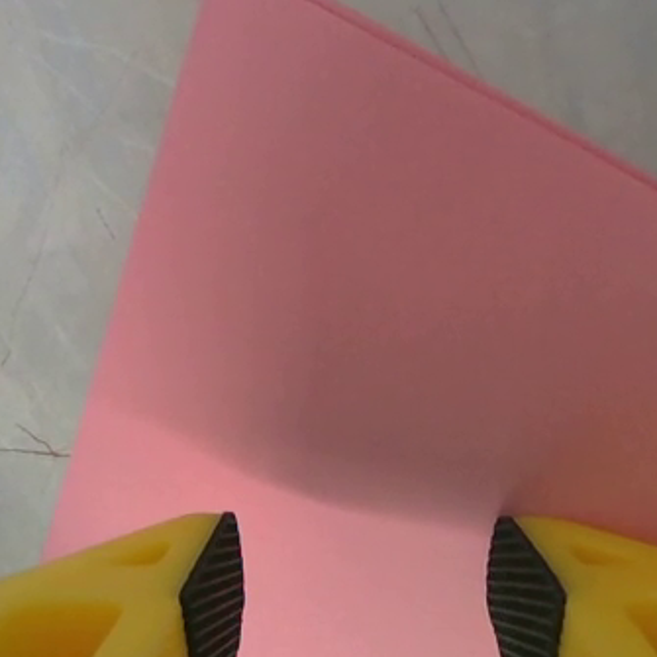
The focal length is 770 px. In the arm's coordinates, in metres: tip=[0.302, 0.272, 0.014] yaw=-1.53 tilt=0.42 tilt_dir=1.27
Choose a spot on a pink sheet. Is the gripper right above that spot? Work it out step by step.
Pink sheet: pixel (410, 316)
Where the gripper would land: (387, 527)
Offset right in the picture ≈ 0.003 m
Offset up in the picture ≈ 0.030 m
Picture right, in the arm's axes = (cos(yaw), sin(yaw)) = (cos(-1.53), sin(-1.53)) = (0.041, -0.999)
Picture up, in the arm's axes = (-sin(yaw), cos(yaw)) = (0.999, 0.041)
Move = offset right × picture right + offset up × picture up = 0.003 × (0.041, -0.999) + 0.030 × (0.999, 0.041) = (0.030, -0.002) m
Goal = tip + move = (0.302, 0.272) + (0.030, -0.002) = (0.332, 0.270) m
Length of the move = √(0.030² + (-0.002)²) = 0.030 m
Lined up (within 0.02 m)? 0.030 ≥ 0.02, so no
